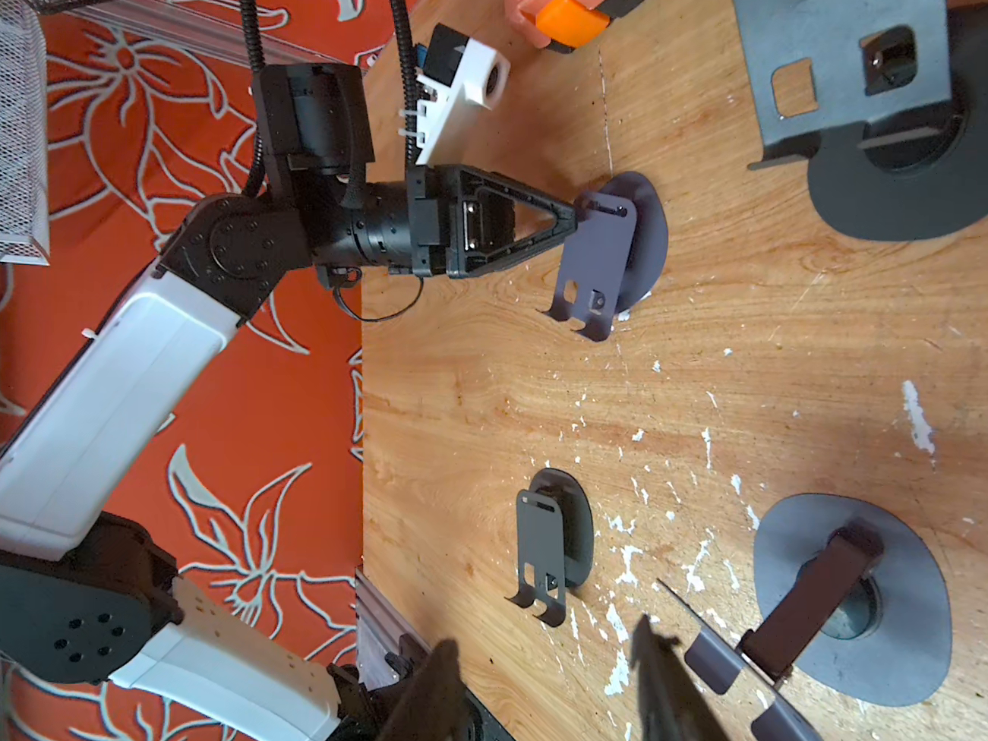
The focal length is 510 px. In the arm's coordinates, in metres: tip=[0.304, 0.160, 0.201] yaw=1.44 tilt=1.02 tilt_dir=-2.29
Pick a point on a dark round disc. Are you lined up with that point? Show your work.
Dark round disc: at (910, 191)
Going straight down, the gripper lands at: (924, 520)
Offset right in the picture: about -0.002 m
Offset up in the picture: about 0.125 m
Picture right, in the arm's axes = (cos(yaw), sin(yaw)) = (cos(1.44), sin(1.44)) = (0.130, 0.991)
Picture up, in the arm's axes = (-sin(yaw), cos(yaw)) = (-0.991, 0.130)
Move = offset right * picture right + offset up * picture up = -0.002 * (0.130, 0.991) + 0.125 * (-0.991, 0.130) = (-0.124, 0.014) m
Target = tip + move = (0.304, 0.160) + (-0.124, 0.014) = (0.180, 0.174) m
Length of the move = sqrt((-0.124)^2 + 0.014^2) = 0.125 m
Lined up (within 0.02 m)? 0.125 >= 0.02, so no
